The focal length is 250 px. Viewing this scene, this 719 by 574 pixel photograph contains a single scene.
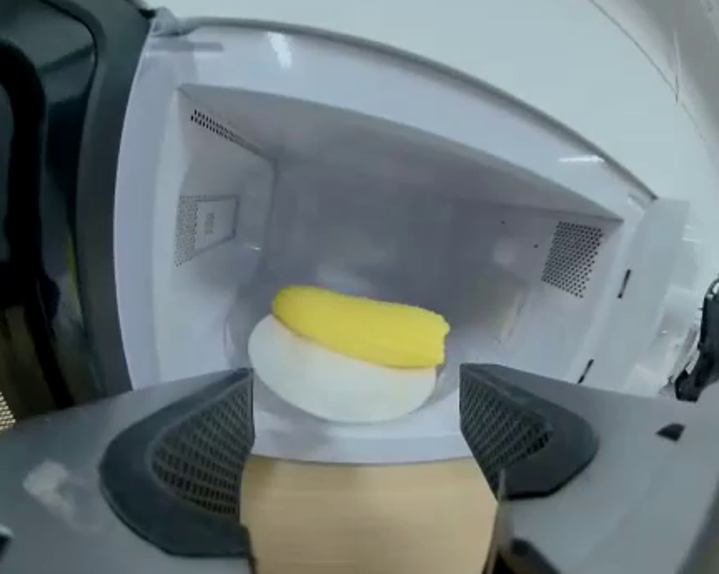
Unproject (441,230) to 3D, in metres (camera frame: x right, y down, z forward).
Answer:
(0.126, -0.084, 0.364)

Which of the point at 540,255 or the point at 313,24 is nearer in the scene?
the point at 313,24

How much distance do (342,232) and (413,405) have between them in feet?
0.820

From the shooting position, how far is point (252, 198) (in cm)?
28.0

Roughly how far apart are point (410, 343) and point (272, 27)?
197 mm

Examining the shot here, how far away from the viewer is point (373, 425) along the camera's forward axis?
0.160 meters

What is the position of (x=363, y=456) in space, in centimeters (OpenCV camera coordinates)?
(0.3, 11.3, 15.5)

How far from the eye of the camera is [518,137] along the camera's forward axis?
0.309 feet

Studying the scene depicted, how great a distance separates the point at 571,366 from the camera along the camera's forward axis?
6.37 inches

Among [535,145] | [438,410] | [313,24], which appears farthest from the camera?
[438,410]

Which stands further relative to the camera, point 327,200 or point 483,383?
point 327,200

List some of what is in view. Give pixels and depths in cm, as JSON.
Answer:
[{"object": "yellow corn", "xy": [360, 323], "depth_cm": 18.4}, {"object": "white plate", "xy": [342, 381], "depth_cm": 17.2}]

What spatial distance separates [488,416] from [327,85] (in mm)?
132

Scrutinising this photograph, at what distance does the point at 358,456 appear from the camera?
0.154 m

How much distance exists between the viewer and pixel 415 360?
0.590 feet

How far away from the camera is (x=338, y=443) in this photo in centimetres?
15.2

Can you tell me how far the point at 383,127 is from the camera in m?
0.096

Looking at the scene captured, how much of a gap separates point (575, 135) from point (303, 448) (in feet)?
0.790
